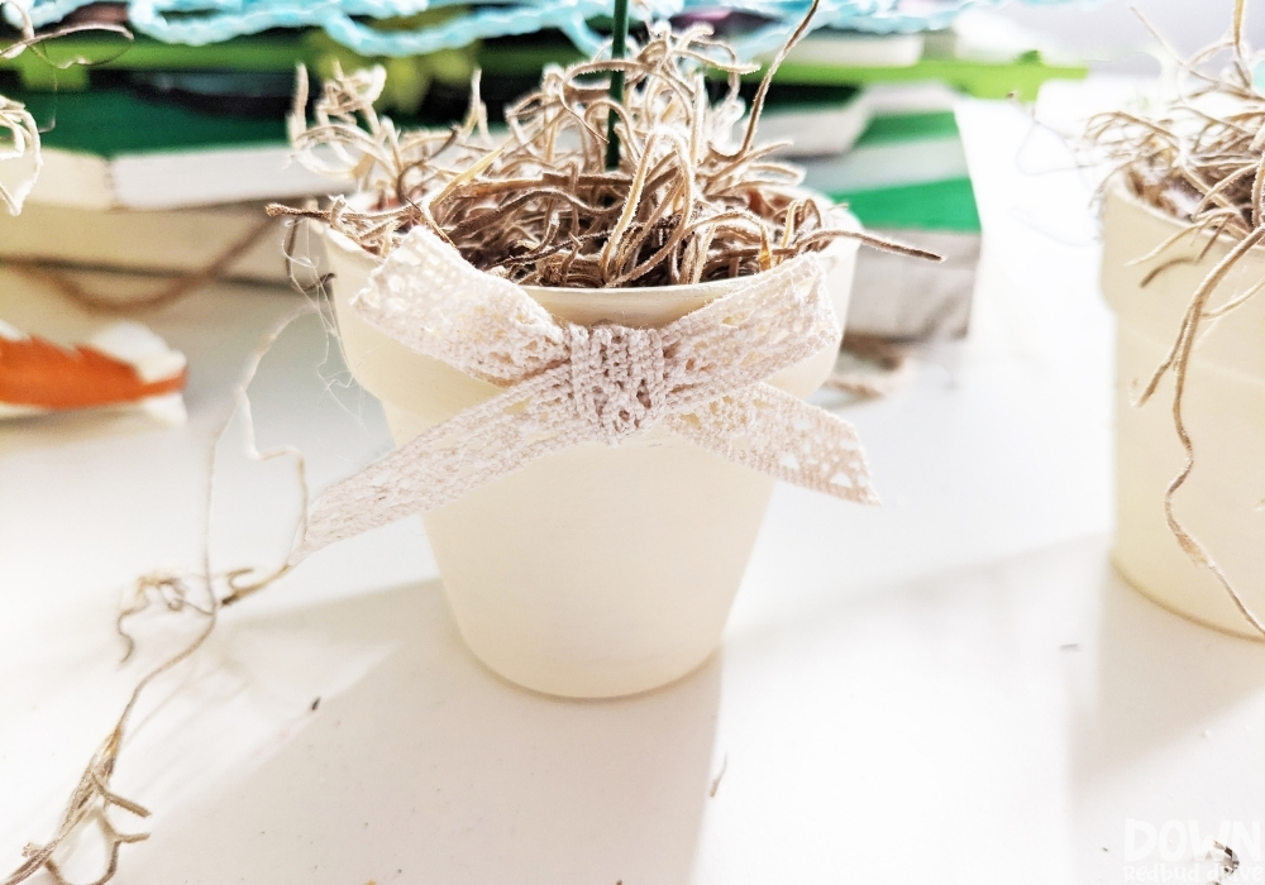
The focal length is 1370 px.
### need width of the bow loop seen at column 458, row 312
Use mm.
Roughly 11mm.

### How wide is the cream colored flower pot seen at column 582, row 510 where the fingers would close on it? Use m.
About 0.072m, judging by the image.

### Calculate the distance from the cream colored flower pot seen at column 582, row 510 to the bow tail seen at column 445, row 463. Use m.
That's roughly 0.020m.

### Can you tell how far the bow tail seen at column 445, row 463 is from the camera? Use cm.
Roughly 16.5cm from the viewpoint.

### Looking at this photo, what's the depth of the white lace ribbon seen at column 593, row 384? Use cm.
I'd say 15.6cm.

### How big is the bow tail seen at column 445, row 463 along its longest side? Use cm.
Around 3.8cm long.

